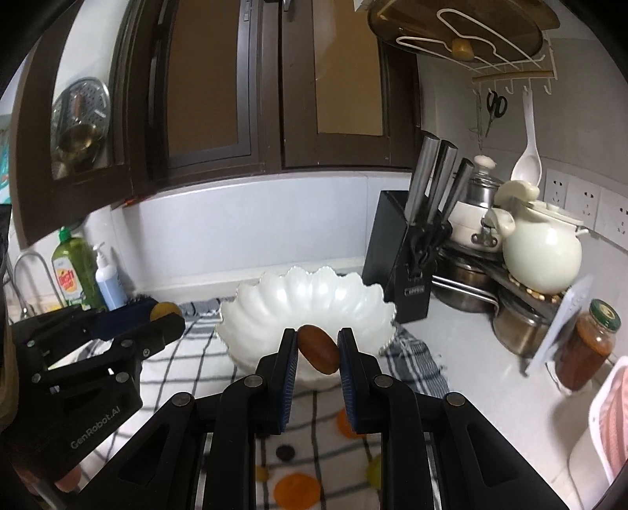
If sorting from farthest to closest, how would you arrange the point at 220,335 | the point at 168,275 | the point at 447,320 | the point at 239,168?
the point at 239,168 > the point at 168,275 > the point at 447,320 > the point at 220,335

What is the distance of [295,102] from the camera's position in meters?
0.443

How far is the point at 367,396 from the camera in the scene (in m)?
0.074

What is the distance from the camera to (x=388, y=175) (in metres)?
0.514

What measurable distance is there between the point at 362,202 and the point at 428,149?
26.7 cm

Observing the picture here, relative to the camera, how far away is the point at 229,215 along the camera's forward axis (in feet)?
1.534

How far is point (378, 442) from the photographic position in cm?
23.0

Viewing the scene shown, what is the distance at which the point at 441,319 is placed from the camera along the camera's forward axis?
17.17 inches

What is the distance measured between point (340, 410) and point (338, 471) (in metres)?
0.079

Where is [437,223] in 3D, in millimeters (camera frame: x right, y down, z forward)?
(182, -71, 332)

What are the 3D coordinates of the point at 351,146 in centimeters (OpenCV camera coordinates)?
(7.9, -29.1, 51.6)

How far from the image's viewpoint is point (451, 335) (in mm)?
393

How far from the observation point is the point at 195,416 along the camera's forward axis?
0.202ft

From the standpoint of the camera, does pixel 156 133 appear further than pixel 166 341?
Yes

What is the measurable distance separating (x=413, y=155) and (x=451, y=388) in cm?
54.6

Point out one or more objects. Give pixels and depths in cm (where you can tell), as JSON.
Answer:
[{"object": "oblong brown-red fruit", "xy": [319, 349], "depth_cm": 11.4}, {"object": "sauce jar", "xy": [587, 345]}, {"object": "bowl", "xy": [306, 302], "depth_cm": 47.9}, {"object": "pink-lined white tray", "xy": [612, 416]}]

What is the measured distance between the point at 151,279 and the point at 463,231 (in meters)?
0.697

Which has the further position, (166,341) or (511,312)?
(511,312)
